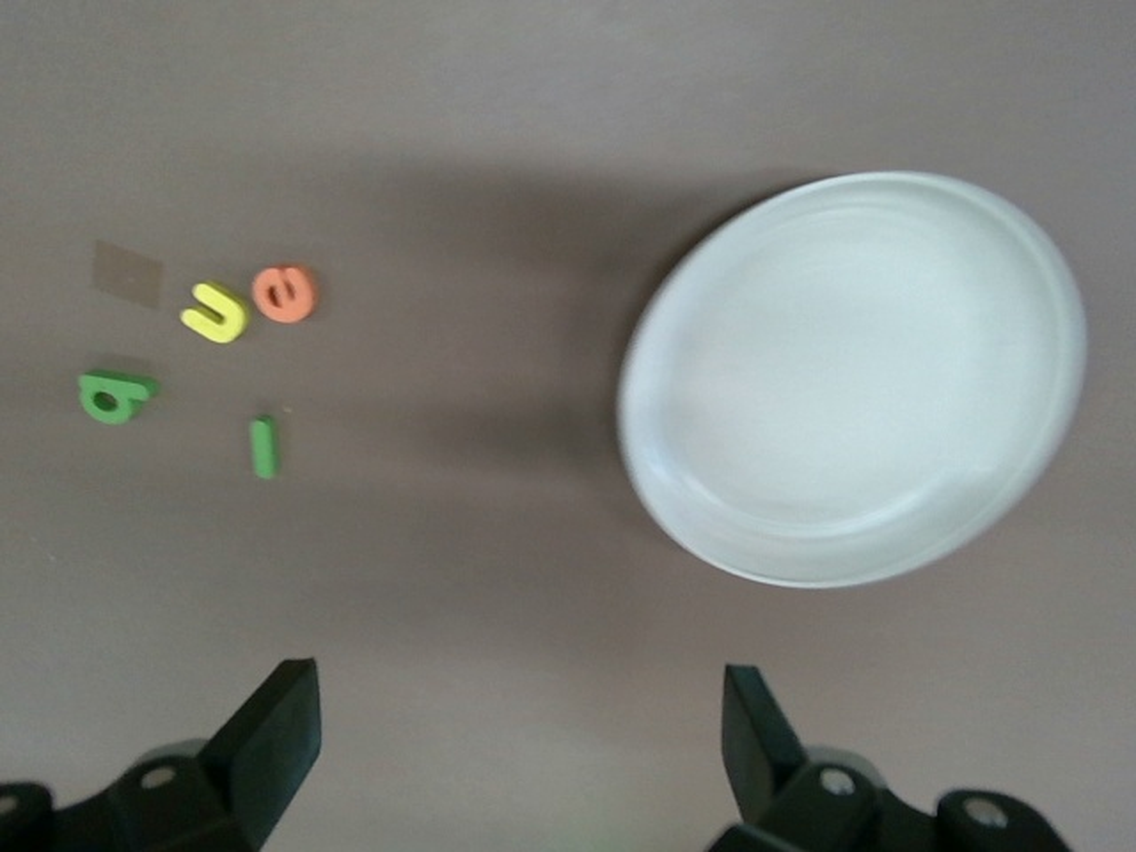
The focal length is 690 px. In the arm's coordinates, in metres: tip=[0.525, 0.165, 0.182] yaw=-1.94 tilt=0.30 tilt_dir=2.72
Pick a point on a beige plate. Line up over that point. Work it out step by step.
Beige plate: at (854, 378)
Where the gripper would land: (552, 398)
Offset right in the picture ~ 0.141 m
Offset up in the picture ~ 0.012 m
Picture right, in the arm's axes = (cos(yaw), sin(yaw)) = (cos(-1.94), sin(-1.94)) = (-0.361, -0.933)
Picture up, in the arm's axes = (-sin(yaw), cos(yaw)) = (0.933, -0.361)
Move = offset right * picture right + offset up * picture up = 0.141 * (-0.361, -0.933) + 0.012 * (0.933, -0.361) = (-0.040, -0.136) m
Target = tip + move = (0.525, 0.165) + (-0.040, -0.136) = (0.485, 0.029) m
Length of the move = sqrt((-0.040)**2 + (-0.136)**2) = 0.142 m
Lined up before moving (within 0.02 m)? 0.142 >= 0.02, so no
